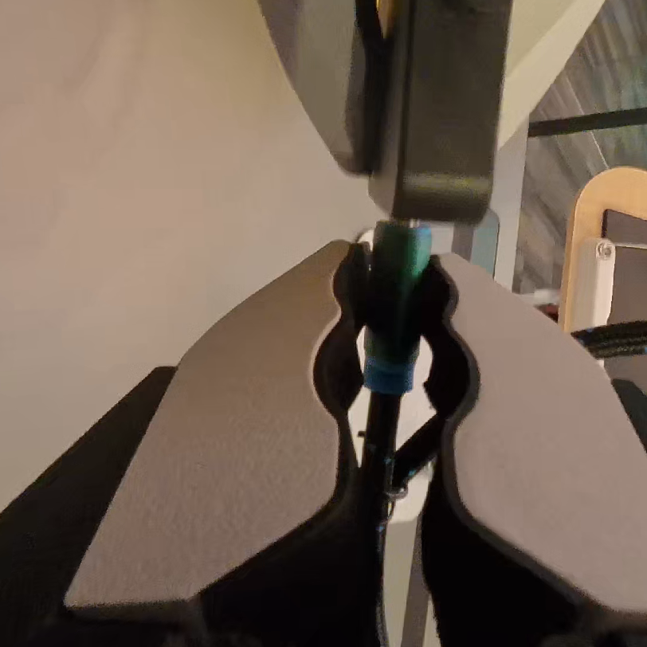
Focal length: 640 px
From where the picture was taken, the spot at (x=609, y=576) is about 6.4 cm away.
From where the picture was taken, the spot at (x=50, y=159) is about 29.3 cm away.
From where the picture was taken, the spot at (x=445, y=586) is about 7.8 cm away.
